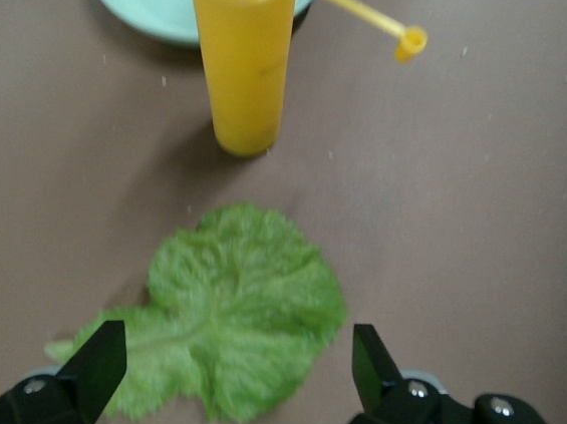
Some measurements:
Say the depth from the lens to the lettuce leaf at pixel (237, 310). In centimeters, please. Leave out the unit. 23
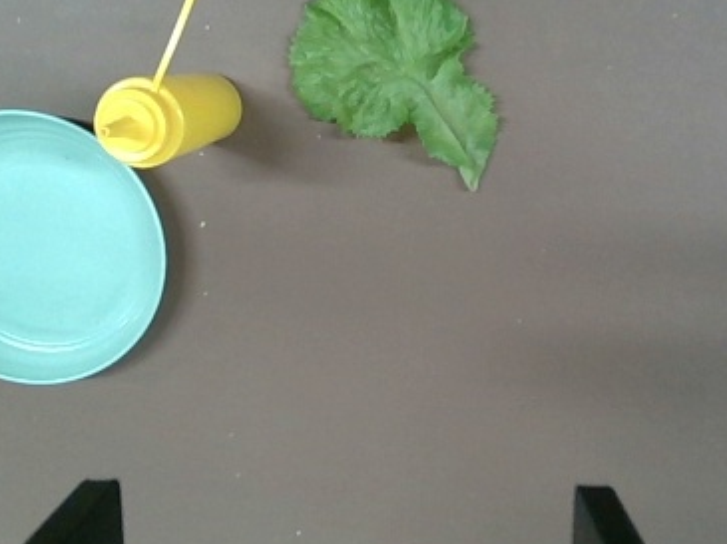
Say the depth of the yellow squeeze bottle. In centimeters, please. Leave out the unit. 41
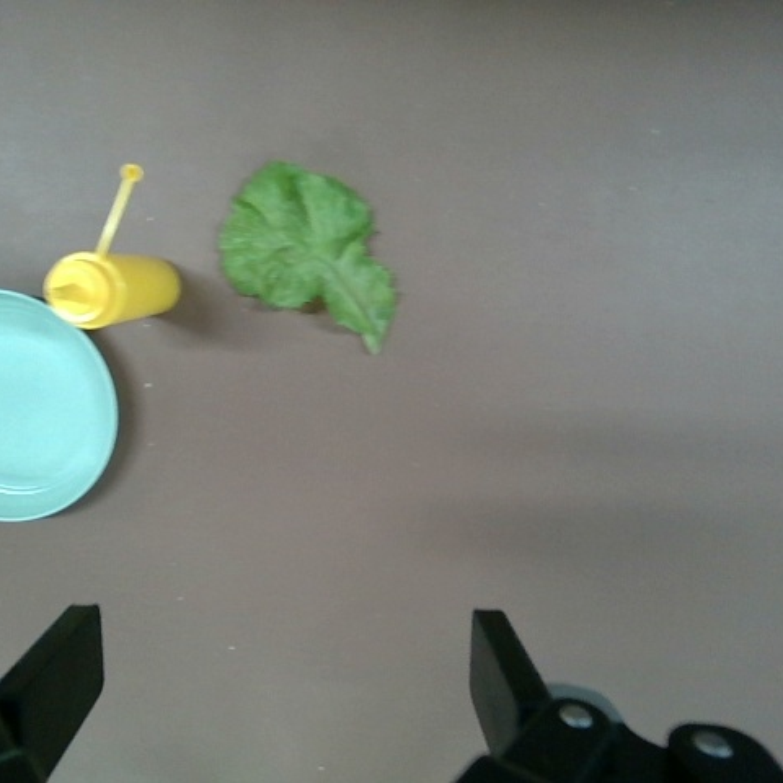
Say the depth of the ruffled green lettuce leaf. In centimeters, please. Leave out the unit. 51
